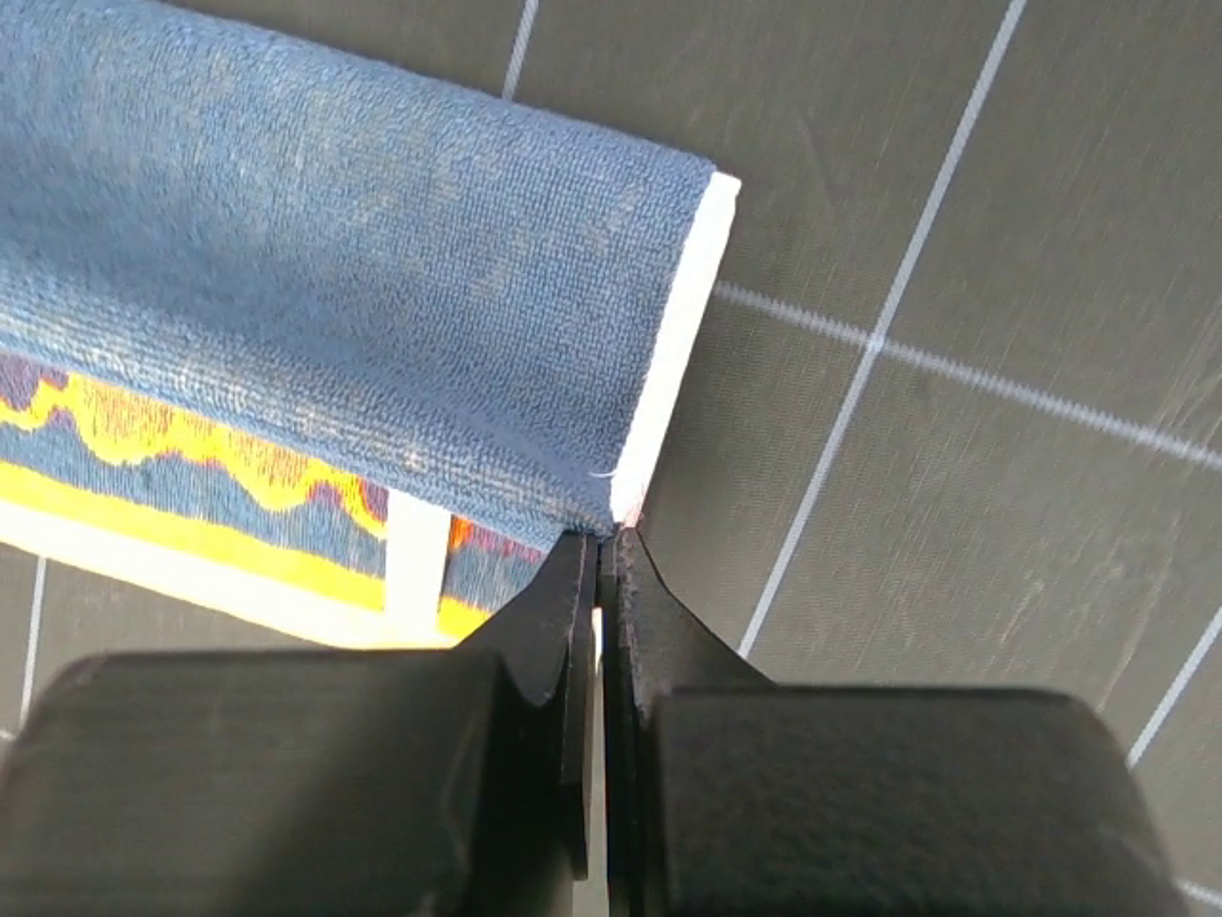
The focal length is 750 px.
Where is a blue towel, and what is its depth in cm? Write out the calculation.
Position in the image: (384, 268)
Opposite edges: (257, 432), (366, 60)
Size in pixels = √((366 − 257)² + (432 − 60)²) = 388 px
Physical size ≈ 8.8 cm
Depth = focal length × physical size / size in pixels = 750 × 8.8 / 388 = 17.0 cm
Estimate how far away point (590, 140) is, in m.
0.160
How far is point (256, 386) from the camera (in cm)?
15.1
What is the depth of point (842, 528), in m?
0.192
